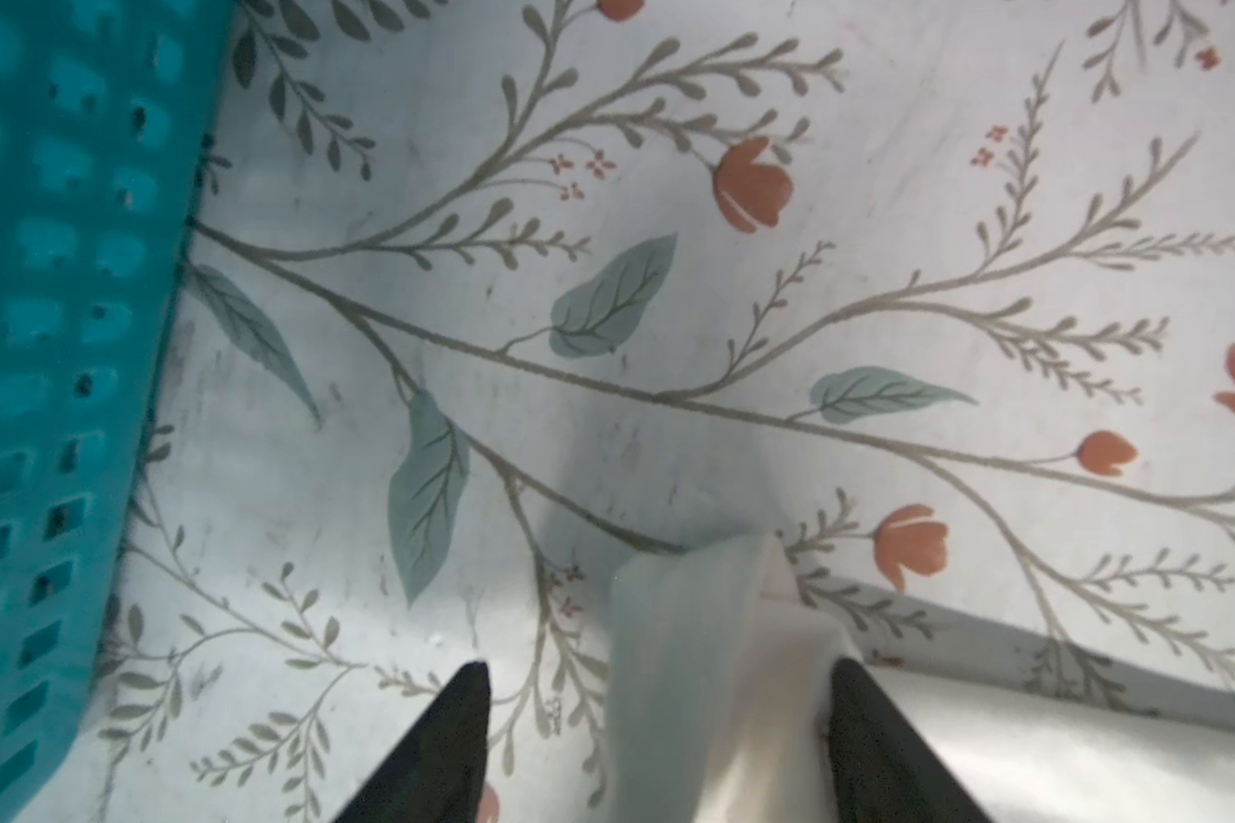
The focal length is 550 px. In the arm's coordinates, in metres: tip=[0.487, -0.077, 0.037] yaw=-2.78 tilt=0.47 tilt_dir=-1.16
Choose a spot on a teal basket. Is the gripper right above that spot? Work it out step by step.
Teal basket: at (47, 0)
Where the gripper would land: (652, 655)
Error right in the picture ≈ -0.077 m
Error up in the picture ≈ 0.096 m
Picture right, in the arm's axes = (cos(yaw), sin(yaw)) = (cos(-2.78), sin(-2.78)) = (-0.935, -0.354)
Picture up, in the arm's axes = (-sin(yaw), cos(yaw)) = (0.354, -0.935)
Move = error right × picture right + error up × picture up = -0.077 × (-0.935, -0.354) + 0.096 × (0.354, -0.935) = (0.106, -0.063) m
Goal = tip + move = (0.487, -0.077) + (0.106, -0.063) = (0.593, -0.140) m
Length of the move = √(0.106² + (-0.063)²) = 0.123 m
Lined up (within 0.02 m)? 0.123 ≥ 0.02, so no
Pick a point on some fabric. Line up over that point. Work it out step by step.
Fabric: at (717, 214)
Where the gripper would land: (652, 655)
Error right in the picture ≈ 0.014 m
Error up in the picture ≈ 0.081 m
Picture right, in the arm's axes = (cos(yaw), sin(yaw)) = (cos(-2.78), sin(-2.78)) = (-0.935, -0.354)
Picture up, in the arm's axes = (-sin(yaw), cos(yaw)) = (0.354, -0.935)
Move = error right × picture right + error up × picture up = 0.014 × (-0.935, -0.354) + 0.081 × (0.354, -0.935) = (0.016, -0.081) m
Goal = tip + move = (0.487, -0.077) + (0.016, -0.081) = (0.503, -0.158) m
Length of the move = √(0.016² + (-0.081)²) = 0.083 m
Lined up already (within 0.02 m)? 0.083 ≥ 0.02, so no
